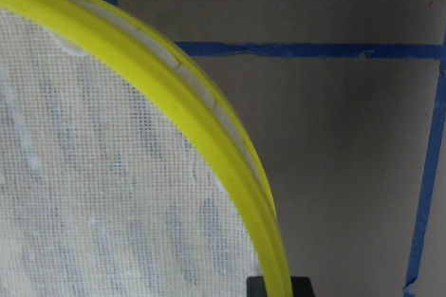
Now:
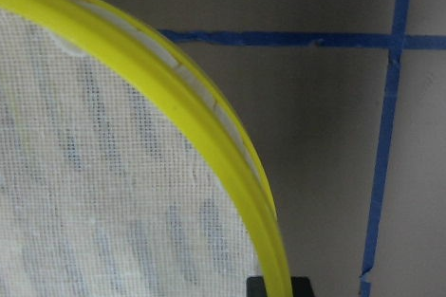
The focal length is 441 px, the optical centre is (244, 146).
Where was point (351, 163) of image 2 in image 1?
[398, 174]
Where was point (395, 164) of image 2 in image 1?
[443, 175]
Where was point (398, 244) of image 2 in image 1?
[444, 255]
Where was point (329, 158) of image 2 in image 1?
[376, 169]
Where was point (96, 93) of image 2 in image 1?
moved
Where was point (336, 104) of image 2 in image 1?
[384, 115]
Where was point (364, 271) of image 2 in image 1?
[408, 283]
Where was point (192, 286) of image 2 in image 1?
moved
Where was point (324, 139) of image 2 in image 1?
[371, 149]
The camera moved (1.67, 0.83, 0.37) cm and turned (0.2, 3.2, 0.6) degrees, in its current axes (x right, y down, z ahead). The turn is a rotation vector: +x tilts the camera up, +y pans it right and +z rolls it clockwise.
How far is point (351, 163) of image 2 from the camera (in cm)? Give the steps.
Match in image 1: (398, 174)
Lens distortion: small
Without the rotation = (398, 174) rotated by (-0.2, -3.2, -0.6) degrees = (371, 174)
Shift in x = 371 - 351 = 20 px
Pixels from centre = 371 - 244 = 127 px
Depth = (focal length * move right - pixels from centre * move ahead) / shift = (441 * 1.67 - 127 * 0.37) / 20 = (736.47 - 46.99) / 20 = 689.48 / 20 = 34.5 cm
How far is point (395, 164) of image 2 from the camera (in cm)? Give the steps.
Match in image 1: (443, 175)
Lens distortion: small
Without the rotation = (443, 175) rotated by (-0.2, -3.2, -0.6) degrees = (414, 174)
Shift in x = 414 - 395 = 19 px
Pixels from centre = 414 - 244 = 170 px
Depth = (focal length * move right - pixels from centre * move ahead) / shift = (441 * 1.67 - 170 * 0.37) / 19 = (736.47 - 62.9) / 19 = 673.57 / 19 = 35.5 cm
